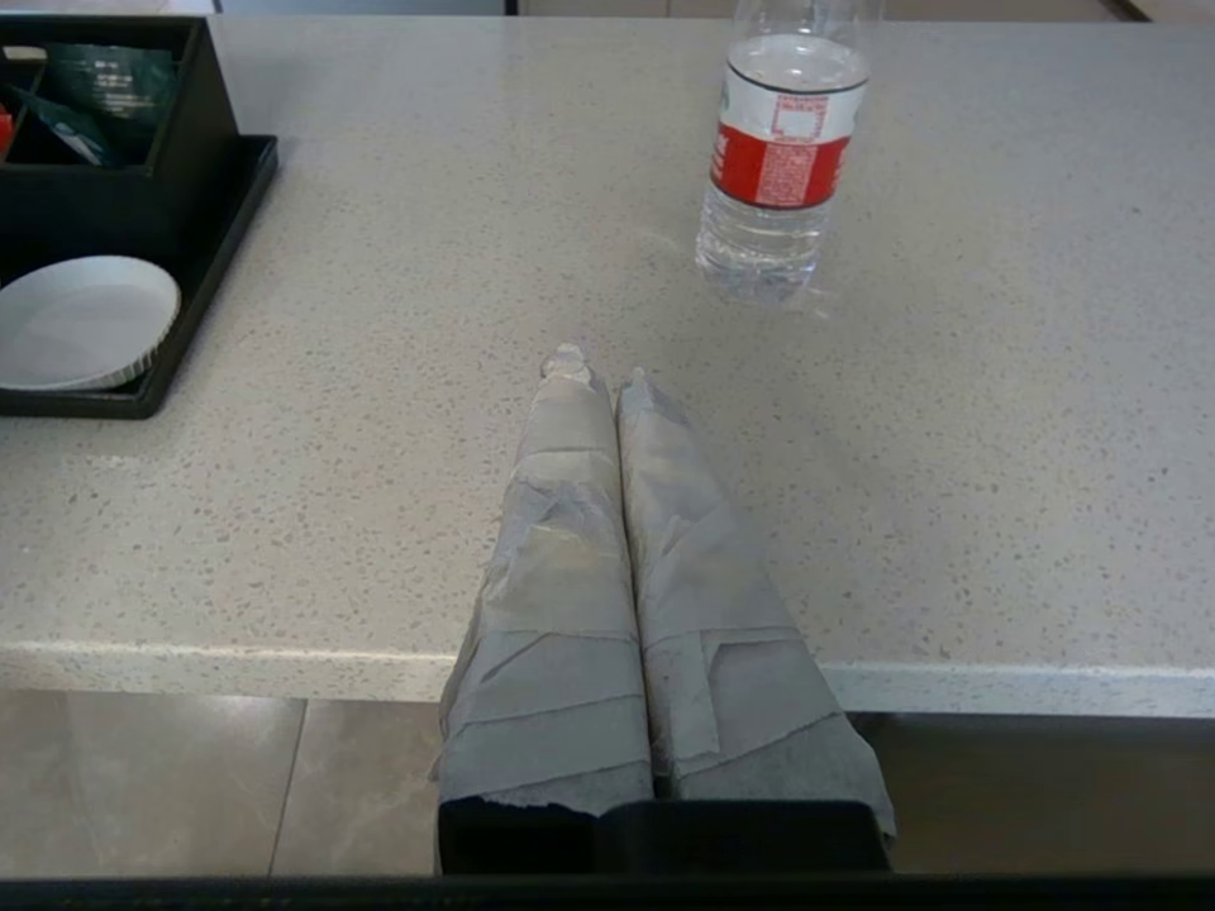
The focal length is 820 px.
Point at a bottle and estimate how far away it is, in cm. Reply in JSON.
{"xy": [799, 65], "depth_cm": 36.3}
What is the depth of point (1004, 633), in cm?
31.7
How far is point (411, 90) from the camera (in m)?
0.590
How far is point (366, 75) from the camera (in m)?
0.610
